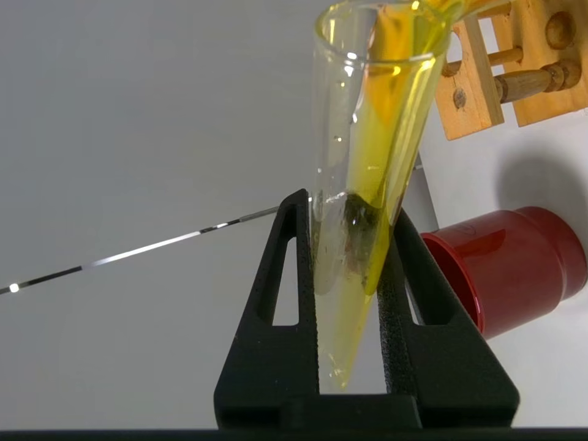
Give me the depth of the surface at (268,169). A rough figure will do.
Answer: 15 inches.
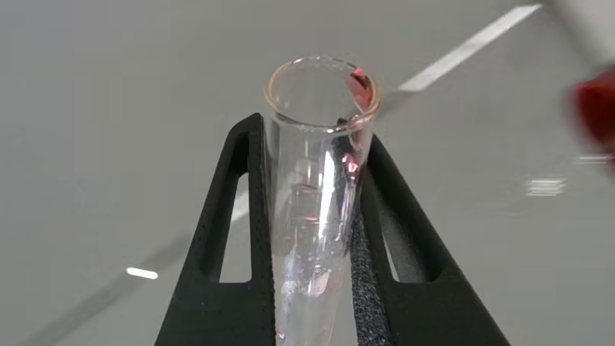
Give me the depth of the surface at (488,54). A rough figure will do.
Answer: 16 inches.
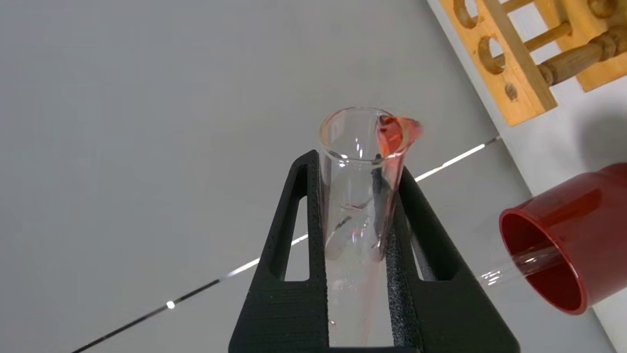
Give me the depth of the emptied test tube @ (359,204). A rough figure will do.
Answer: 4 inches.
